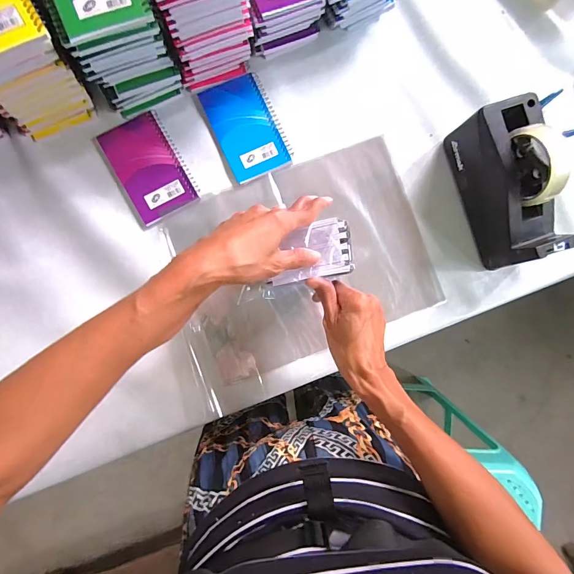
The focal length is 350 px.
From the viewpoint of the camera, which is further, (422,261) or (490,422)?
(490,422)

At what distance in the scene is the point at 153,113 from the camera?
1.544 ft

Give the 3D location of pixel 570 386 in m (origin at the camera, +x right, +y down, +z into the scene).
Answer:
(1.177, 0.412, 1.443)

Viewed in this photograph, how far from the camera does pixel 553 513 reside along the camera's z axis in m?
1.425

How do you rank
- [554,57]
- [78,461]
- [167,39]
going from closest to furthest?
[167,39], [78,461], [554,57]

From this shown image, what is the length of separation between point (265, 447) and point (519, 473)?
71.0 centimetres

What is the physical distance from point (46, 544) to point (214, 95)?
138.1 cm

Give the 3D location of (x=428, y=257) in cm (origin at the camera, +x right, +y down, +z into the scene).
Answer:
(20.2, -4.2, 49.7)

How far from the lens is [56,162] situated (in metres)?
0.457

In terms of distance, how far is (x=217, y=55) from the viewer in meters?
0.451

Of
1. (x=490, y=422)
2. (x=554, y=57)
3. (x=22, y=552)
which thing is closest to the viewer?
(x=554, y=57)

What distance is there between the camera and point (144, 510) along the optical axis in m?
1.324

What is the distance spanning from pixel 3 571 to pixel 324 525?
48.96 inches

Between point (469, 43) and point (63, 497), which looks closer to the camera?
point (469, 43)

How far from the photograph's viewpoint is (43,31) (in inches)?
13.00

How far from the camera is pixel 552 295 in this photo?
1.451 metres

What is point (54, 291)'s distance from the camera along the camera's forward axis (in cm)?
44.5

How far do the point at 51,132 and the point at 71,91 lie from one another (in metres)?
0.080

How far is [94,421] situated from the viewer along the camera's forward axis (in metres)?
0.440

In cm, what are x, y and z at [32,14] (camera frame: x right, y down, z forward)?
(-24.2, -25.9, 33.0)

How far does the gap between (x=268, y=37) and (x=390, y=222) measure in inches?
11.54

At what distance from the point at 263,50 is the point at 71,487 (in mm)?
1355
